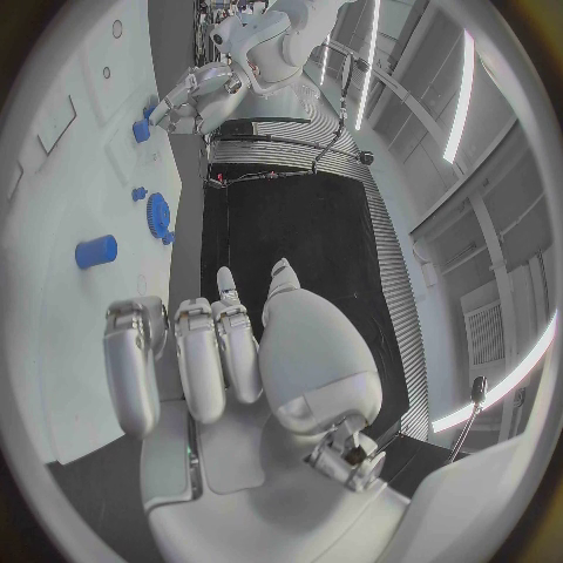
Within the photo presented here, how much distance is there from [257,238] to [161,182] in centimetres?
78.6

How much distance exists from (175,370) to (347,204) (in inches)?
58.51

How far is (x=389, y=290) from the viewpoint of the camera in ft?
4.130

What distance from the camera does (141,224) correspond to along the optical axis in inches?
6.78

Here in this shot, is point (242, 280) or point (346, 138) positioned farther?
point (346, 138)

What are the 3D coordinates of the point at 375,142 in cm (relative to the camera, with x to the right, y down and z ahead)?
(172.6, -193.1, 202.9)

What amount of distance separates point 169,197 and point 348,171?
1.650 meters

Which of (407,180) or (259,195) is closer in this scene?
(259,195)

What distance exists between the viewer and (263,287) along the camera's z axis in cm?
96.9

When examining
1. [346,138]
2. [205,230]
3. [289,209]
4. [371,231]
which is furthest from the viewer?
[346,138]

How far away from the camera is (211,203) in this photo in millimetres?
909

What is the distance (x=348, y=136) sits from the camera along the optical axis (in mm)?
1783

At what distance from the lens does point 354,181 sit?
1.327 meters

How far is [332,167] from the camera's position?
1.333m

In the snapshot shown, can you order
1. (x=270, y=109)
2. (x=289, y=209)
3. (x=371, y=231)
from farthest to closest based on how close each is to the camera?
(x=371, y=231) > (x=289, y=209) > (x=270, y=109)

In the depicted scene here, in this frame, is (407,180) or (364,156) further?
(407,180)

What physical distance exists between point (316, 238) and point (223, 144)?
34.55 inches

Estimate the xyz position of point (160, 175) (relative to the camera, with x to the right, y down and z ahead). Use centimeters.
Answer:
(-21.2, -15.4, 21.7)

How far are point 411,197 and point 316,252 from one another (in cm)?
221.5

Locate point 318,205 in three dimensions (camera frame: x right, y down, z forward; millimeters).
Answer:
(328, -473, 1169)

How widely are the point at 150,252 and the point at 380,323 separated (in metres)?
1.415

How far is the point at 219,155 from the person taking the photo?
3.018ft

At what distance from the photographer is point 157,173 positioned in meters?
0.207
